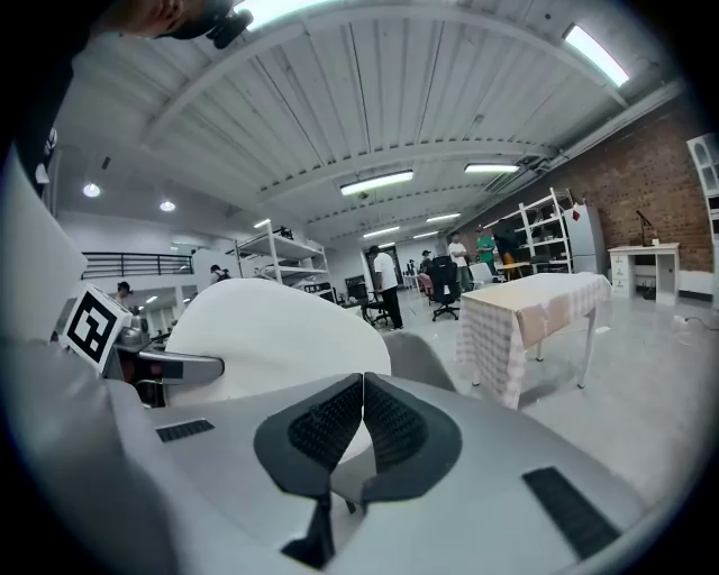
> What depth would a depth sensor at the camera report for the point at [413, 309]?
4.46 metres
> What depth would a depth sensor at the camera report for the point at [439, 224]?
5.78 metres
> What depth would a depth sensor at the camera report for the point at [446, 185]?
3.74 metres
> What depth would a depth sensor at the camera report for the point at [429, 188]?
3.81 metres
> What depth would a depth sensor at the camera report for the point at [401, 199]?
4.22 metres
